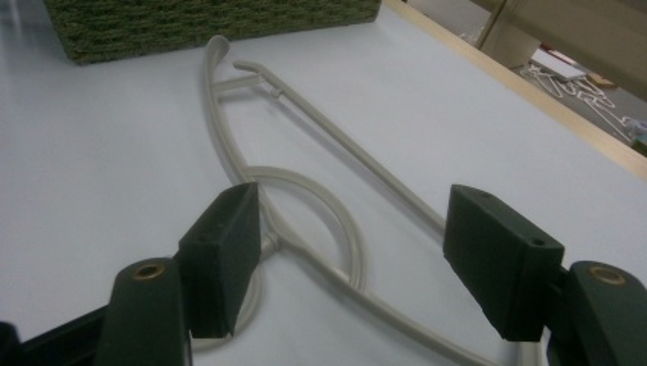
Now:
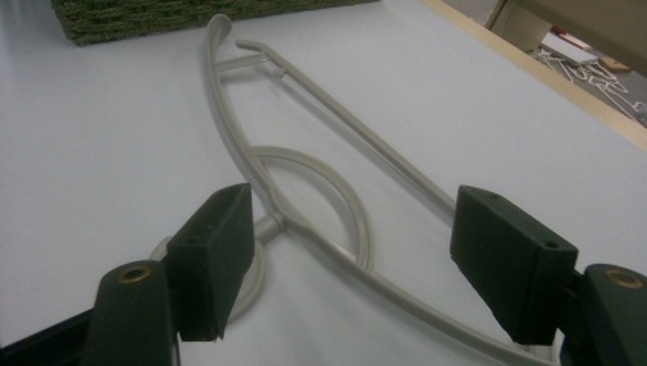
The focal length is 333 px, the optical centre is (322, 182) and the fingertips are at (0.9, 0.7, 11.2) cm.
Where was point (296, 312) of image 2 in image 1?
[290, 332]
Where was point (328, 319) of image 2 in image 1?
[322, 339]
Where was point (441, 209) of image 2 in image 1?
[432, 227]
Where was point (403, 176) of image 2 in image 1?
[395, 195]
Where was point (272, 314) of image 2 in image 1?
[267, 334]
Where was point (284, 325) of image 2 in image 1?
[279, 345]
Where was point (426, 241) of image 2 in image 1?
[418, 260]
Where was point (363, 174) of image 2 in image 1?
[357, 194]
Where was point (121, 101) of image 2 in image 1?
[119, 120]
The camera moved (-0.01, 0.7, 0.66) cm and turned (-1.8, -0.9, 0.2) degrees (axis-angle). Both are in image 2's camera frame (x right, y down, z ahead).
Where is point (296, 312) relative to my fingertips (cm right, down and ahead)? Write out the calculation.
Match in image 1: (290, 332)
Lens distortion: small
Without the rotation = (290, 332) rotated by (1.8, 0.9, -0.2) degrees = (296, 319)
Disparity in y = 319 − 312 = 7 px, too small to triangulate
Depth ≈ 18.2 cm
Right of the camera = (x − centre x) × depth ÷ focal length = (296 − 322) × 18.2 ÷ 333 = -1.4 cm
Down from the camera = (y − centre y) × depth ÷ focal length = (312 − 182) × 18.2 ÷ 333 = 7.1 cm
Offset = (right, down, depth) − fingertips = (-1.4, 7.1, 18.2) − (0.9, 0.7, 11.2) = (-2.3, 6.4, 7.0) cm
Is that point where the fingertips would close? no
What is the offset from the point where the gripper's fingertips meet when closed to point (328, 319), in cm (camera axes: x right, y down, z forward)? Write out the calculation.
Match in image 1: (322, 339)
Lens distortion: small
Without the rotation = (322, 339) rotated by (1.8, 0.9, -0.2) degrees = (328, 326)
Disparity in y = 326 − 319 = 7 px, too small to triangulate
Depth ≈ 18.3 cm
Right of the camera = (x − centre x) × depth ÷ focal length = (328 − 322) × 18.3 ÷ 333 = 0.3 cm
Down from the camera = (y − centre y) × depth ÷ focal length = (319 − 182) × 18.3 ÷ 333 = 7.5 cm
Offset = (right, down, depth) − fingertips = (0.3, 7.5, 18.3) − (0.9, 0.7, 11.2) = (-0.6, 6.8, 7.1) cm
Is that point where the fingertips would close? no
